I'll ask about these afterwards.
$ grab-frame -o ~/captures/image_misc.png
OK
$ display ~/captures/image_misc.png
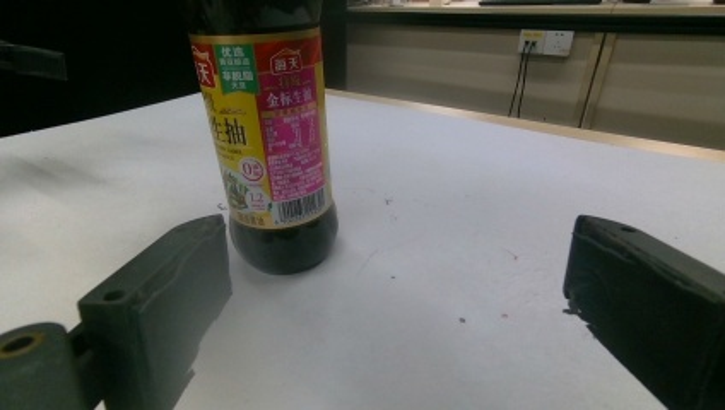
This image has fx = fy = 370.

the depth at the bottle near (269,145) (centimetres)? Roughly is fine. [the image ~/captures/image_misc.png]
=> 18
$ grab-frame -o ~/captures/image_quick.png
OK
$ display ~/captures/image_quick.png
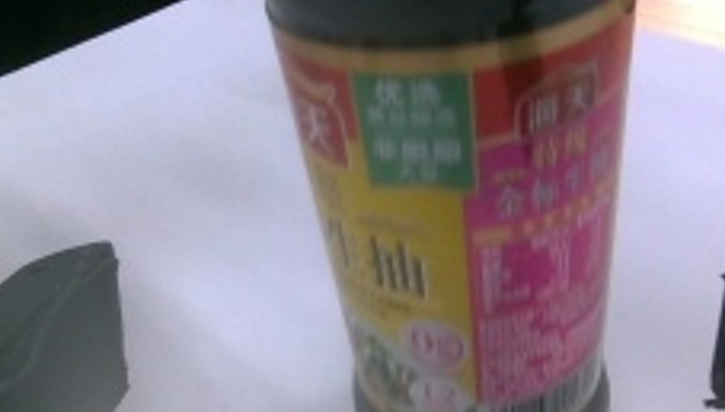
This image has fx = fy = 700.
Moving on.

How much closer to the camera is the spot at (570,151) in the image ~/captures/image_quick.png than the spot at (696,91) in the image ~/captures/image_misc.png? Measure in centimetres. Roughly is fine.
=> 105
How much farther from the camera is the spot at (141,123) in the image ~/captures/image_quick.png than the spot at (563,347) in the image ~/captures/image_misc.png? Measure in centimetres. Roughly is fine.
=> 21
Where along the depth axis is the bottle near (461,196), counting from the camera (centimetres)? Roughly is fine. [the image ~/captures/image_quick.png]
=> 11
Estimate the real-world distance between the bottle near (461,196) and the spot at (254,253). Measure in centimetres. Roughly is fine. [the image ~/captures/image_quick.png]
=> 17
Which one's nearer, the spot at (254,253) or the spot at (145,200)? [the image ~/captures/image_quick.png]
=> spot at (254,253)
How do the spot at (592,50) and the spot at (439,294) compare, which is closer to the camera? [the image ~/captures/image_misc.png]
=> spot at (439,294)
